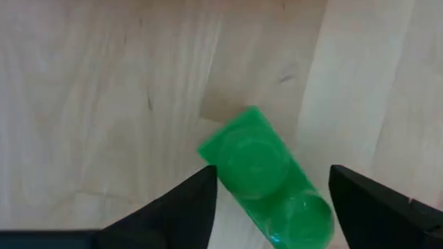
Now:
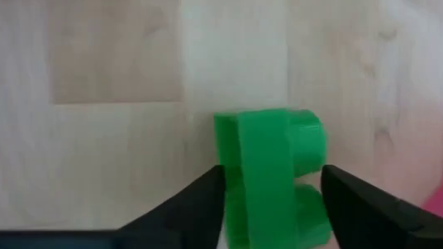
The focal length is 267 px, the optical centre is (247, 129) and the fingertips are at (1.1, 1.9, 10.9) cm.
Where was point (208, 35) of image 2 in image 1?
[326, 91]
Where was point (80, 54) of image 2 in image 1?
[229, 83]
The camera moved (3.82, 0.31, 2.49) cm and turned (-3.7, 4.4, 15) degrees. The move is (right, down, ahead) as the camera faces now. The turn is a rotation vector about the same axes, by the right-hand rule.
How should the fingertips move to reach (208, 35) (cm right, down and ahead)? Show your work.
In image 1: (326, 91)
Lens distortion: small
Corrected for the turn = (326, 91) rotated by (3.7, -4.4, -15) degrees = (291, 58)
Disparity in x = 291 - 208 = 83 px
Pixels from centre = 291 - 247 = 44 px
Depth = (focal length * move right - pixels from centre * move ahead) / disparity = (267 * 3.82 - 44 * 2.49) / 83 = (1019.94 - 109.56) / 83 = 910.38 / 83 = 11.0 cm
Right of the camera = (x - centre x) * depth / focal length = (208 - 247) * 11.0 / 267 = -1.6 cm
Down from the camera = (y - centre y) * depth / focal length = (35 - 129) * 11.0 / 267 = -3.9 cm
Offset = (right, down, depth) - fingertips = (-1.6, -3.9, 11.0) - (1.1, 1.9, 10.9) = (-2.7, -5.8, 0.1) cm
Between the fingers? no
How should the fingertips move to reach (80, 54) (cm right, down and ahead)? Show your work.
In image 1: (229, 83)
Lens distortion: small
Corrected for the turn = (229, 83) rotated by (3.7, -4.4, -15) degrees = (194, 74)
Disparity in x = 194 - 80 = 114 px
Pixels from centre = 194 - 247 = -53 px
Depth = (focal length * move right - pixels from centre * move ahead) / disparity = (267 * 3.82 - (-53) * 2.49) / 114 = (1019.94 - (-131.97)) / 114 = 1151.91 / 114 = 10.1 cm
Right of the camera = (x - centre x) * depth / focal length = (80 - 247) * 10.1 / 267 = -6.3 cm
Down from the camera = (y - centre y) * depth / focal length = (54 - 129) * 10.1 / 267 = -2.8 cm
Offset = (right, down, depth) - fingertips = (-6.3, -2.8, 10.1) - (1.1, 1.9, 10.9) = (-7.4, -4.7, -0.8) cm
Between the fingers? no
